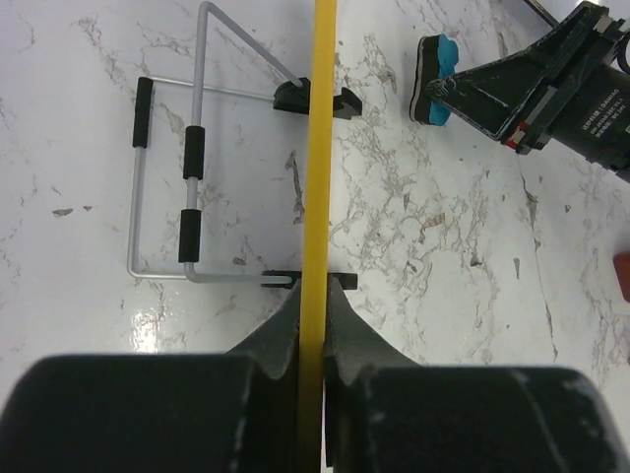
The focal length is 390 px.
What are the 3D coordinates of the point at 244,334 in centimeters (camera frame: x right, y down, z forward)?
(-5.8, 7.4, 29.7)

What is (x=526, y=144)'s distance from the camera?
0.916 ft

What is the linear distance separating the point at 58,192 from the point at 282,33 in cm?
22.2

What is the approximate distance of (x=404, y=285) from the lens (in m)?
0.343

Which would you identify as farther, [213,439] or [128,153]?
[128,153]

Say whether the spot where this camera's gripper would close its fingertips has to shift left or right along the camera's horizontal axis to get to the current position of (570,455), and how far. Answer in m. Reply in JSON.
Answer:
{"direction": "right", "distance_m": 0.021}

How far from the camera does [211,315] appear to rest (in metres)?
0.291

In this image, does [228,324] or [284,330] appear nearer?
[284,330]

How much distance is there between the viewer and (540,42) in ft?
0.874

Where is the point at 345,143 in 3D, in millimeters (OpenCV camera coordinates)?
(22, -84, 343)

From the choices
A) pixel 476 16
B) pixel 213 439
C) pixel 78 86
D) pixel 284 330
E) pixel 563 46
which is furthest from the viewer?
pixel 476 16

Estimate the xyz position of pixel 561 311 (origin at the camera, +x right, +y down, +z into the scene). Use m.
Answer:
(0.247, 0.076, 0.392)

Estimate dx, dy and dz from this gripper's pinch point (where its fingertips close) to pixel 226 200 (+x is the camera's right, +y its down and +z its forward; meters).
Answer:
(-0.072, -0.048, 0.156)

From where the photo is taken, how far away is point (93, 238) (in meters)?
0.274

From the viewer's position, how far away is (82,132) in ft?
0.920

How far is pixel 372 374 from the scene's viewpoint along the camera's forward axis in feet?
0.110

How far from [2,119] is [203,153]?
0.446 ft

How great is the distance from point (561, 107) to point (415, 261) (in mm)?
162

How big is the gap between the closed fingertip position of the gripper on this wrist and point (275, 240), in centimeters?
16.8

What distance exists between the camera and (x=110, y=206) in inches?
11.02

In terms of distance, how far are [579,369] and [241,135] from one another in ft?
1.317

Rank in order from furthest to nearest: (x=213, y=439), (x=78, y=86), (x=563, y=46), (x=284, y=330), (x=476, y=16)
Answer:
(x=476, y=16), (x=78, y=86), (x=563, y=46), (x=284, y=330), (x=213, y=439)

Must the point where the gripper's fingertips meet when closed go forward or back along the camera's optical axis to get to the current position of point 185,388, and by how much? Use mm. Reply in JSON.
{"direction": "back", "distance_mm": 117}

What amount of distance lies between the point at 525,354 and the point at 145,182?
1.229 feet

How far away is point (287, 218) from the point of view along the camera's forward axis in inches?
12.54

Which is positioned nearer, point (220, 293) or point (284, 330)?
point (284, 330)

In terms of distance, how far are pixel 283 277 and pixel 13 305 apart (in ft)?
0.605
